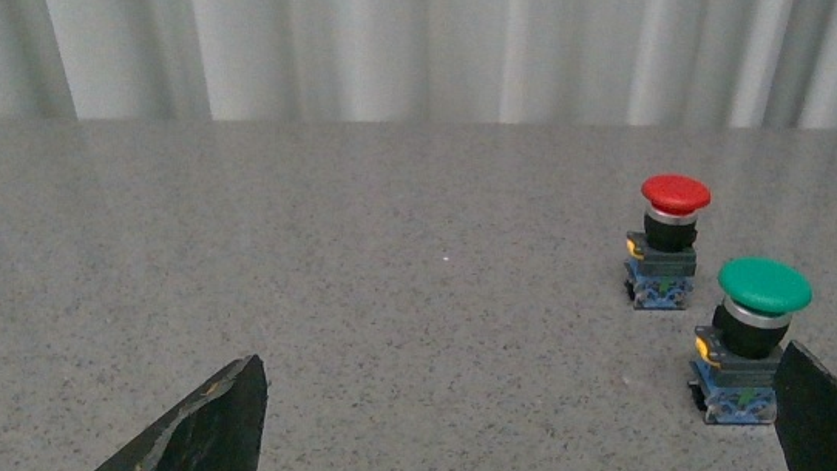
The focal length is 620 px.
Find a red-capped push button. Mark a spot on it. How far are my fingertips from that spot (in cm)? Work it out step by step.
Where the fingertips would meet: at (507, 370), depth ≈ 10.2 cm
Red-capped push button: at (675, 193), depth ≈ 33.9 cm
Ahead = object depth - fingertip depth = 33.9 - 10.2 = 23.7 cm
Right of the fingertips ≈ 11.3 cm
Down from the fingertips ≈ -4.7 cm
Total distance = √(ahead² + right² + down²) = √(23.7² + 11.3² + (-4.7)²) = 26.7 cm
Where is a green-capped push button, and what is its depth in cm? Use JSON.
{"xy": [760, 284], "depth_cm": 26.1}
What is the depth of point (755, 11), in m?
0.623
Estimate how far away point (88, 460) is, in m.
0.270
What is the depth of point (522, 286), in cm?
39.4
